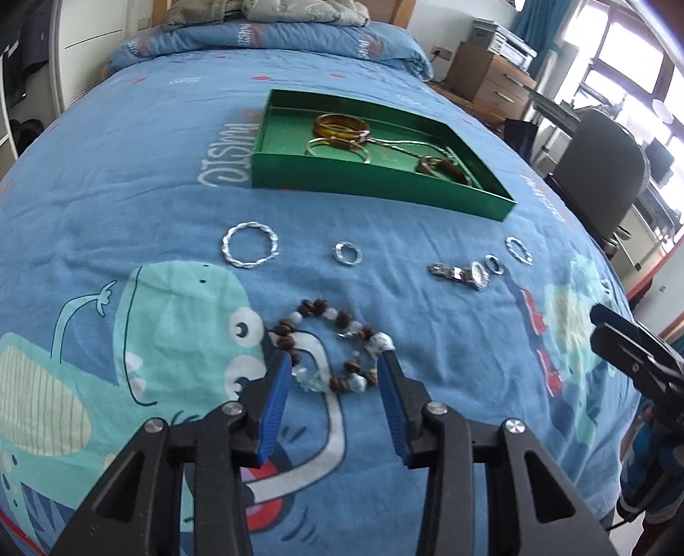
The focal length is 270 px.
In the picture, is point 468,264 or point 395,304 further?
point 468,264

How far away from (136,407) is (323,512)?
0.123 m

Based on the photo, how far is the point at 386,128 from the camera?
0.374 m

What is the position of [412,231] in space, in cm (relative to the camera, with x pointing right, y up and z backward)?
(6.3, 4.2, -23.6)

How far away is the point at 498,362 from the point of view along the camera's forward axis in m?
0.181

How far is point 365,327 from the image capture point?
173 mm

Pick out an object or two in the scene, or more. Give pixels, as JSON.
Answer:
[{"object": "beaded bracelet", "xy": [314, 306]}, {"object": "twisted silver bangle", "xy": [226, 249]}, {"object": "desk chair", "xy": [603, 174]}, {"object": "small ring", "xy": [335, 252]}]

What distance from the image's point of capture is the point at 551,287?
0.833 ft

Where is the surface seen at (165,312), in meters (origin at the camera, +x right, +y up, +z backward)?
(-0.111, -0.021, -0.144)

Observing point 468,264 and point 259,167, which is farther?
point 468,264

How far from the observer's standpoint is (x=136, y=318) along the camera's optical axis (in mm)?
136

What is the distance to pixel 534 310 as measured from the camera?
8.80 inches

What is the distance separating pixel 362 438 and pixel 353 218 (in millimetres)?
168

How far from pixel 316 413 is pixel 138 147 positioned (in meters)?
0.346

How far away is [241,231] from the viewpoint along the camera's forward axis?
7.57 inches

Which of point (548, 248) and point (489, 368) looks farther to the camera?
point (548, 248)

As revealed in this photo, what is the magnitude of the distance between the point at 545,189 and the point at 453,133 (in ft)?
1.055

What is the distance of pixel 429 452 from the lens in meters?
0.063
